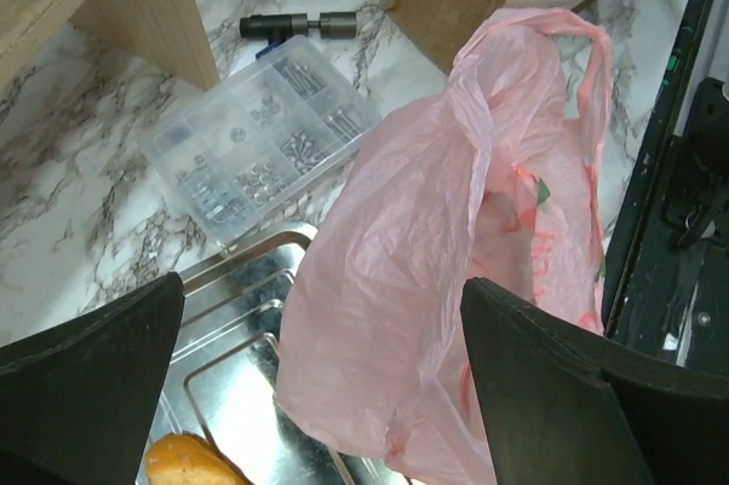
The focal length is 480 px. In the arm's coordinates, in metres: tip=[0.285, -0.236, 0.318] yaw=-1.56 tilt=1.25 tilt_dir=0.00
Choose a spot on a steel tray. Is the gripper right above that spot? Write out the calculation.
Steel tray: pixel (218, 387)
Spot straight below the gripper: (326, 371)
Gap right in the picture ≈ -0.095 m
Gap up in the picture ≈ -0.015 m
Picture right, in the arm's axes = (cos(yaw), sin(yaw)) = (cos(-1.56), sin(-1.56)) = (0.011, -1.000)
Picture up, in the arm's axes = (-sin(yaw), cos(yaw)) = (1.000, 0.011)
Move = gap right × picture right + gap up × picture up = -0.095 × (0.011, -1.000) + (-0.015) × (1.000, 0.011) = (-0.016, 0.095) m
Goal = tip + move = (0.285, -0.236) + (-0.016, 0.095) = (0.269, -0.141) m
Length of the move = √((-0.016)² + 0.095²) = 0.096 m
Lined up (within 0.02 m)? 0.096 ≥ 0.02, so no
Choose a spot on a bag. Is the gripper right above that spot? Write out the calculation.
Bag: pixel (475, 182)
Spot straight below the gripper: (326, 371)
Gap right in the picture ≈ 0.072 m
Gap up in the picture ≈ 0.068 m
Picture right, in the arm's axes = (cos(yaw), sin(yaw)) = (cos(-1.56), sin(-1.56)) = (0.011, -1.000)
Picture up, in the arm's axes = (-sin(yaw), cos(yaw)) = (1.000, 0.011)
Move = gap right × picture right + gap up × picture up = 0.072 × (0.011, -1.000) + 0.068 × (1.000, 0.011) = (0.069, -0.071) m
Goal = tip + move = (0.285, -0.236) + (0.069, -0.071) = (0.354, -0.307) m
Length of the move = √(0.069² + (-0.071)²) = 0.099 m
Lined up (within 0.02 m)? 0.099 ≥ 0.02, so no
